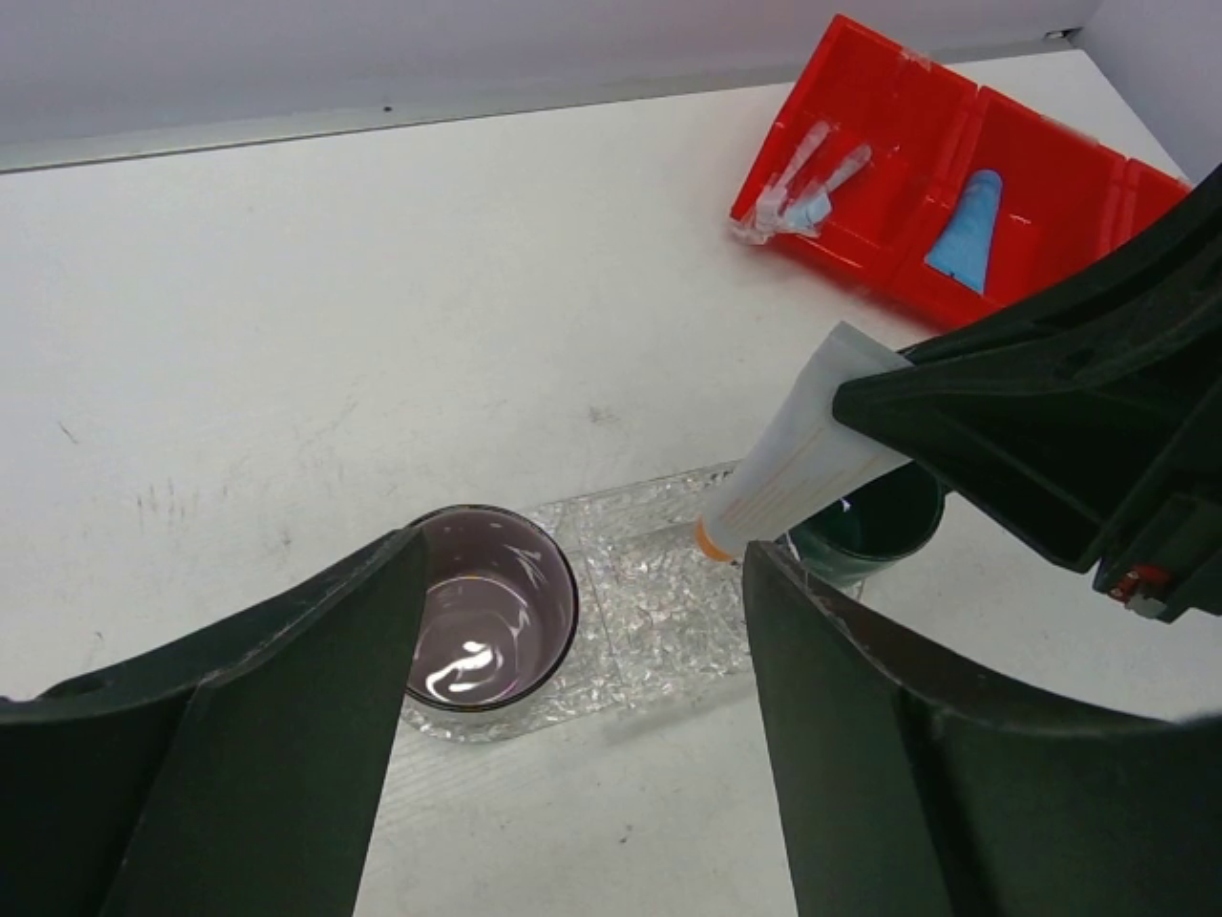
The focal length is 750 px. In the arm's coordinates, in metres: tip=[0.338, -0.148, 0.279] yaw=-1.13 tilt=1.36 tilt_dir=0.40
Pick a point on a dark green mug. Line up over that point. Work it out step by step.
Dark green mug: pixel (888, 516)
Spot straight below the gripper: (515, 702)
Error right in the picture ≈ 0.203 m
Error up in the picture ≈ 0.114 m
Picture right, in the arm's axes = (cos(yaw), sin(yaw)) = (cos(-1.13), sin(-1.13)) = (0.427, -0.904)
Picture up, in the arm's axes = (-sin(yaw), cos(yaw)) = (0.904, 0.427)
Move = error right * picture right + error up * picture up = 0.203 * (0.427, -0.904) + 0.114 * (0.904, 0.427) = (0.190, -0.135) m
Target = tip + move = (0.338, -0.148) + (0.190, -0.135) = (0.528, -0.283) m
Distance to move = sqrt(0.190^2 + (-0.135)^2) = 0.233 m
Already lined up (within 0.02 m)? 0.233 >= 0.02, so no
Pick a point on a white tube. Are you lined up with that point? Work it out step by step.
White tube: pixel (808, 459)
Spot straight below the gripper: (515, 702)
Error right in the picture ≈ 0.086 m
Error up in the picture ≈ 0.065 m
Picture right, in the arm's axes = (cos(yaw), sin(yaw)) = (cos(-1.13), sin(-1.13)) = (0.427, -0.904)
Picture up, in the arm's axes = (-sin(yaw), cos(yaw)) = (0.904, 0.427)
Move = error right * picture right + error up * picture up = 0.086 * (0.427, -0.904) + 0.065 * (0.904, 0.427) = (0.095, -0.050) m
Target = tip + move = (0.338, -0.148) + (0.095, -0.050) = (0.433, -0.198) m
Distance to move = sqrt(0.095^2 + (-0.050)^2) = 0.107 m
Lined up (within 0.02 m)? 0.107 >= 0.02, so no
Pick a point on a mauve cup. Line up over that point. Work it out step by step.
Mauve cup: pixel (499, 625)
Spot straight below the gripper: (515, 702)
Error right in the picture ≈ -0.006 m
Error up in the picture ≈ 0.051 m
Picture right, in the arm's axes = (cos(yaw), sin(yaw)) = (cos(-1.13), sin(-1.13)) = (0.427, -0.904)
Picture up, in the arm's axes = (-sin(yaw), cos(yaw)) = (0.904, 0.427)
Move = error right * picture right + error up * picture up = -0.006 * (0.427, -0.904) + 0.051 * (0.904, 0.427) = (0.044, 0.027) m
Target = tip + move = (0.338, -0.148) + (0.044, 0.027) = (0.382, -0.121) m
Distance to move = sqrt(0.044^2 + 0.027^2) = 0.052 m
Already lined up (within 0.02 m)? 0.052 >= 0.02, so no
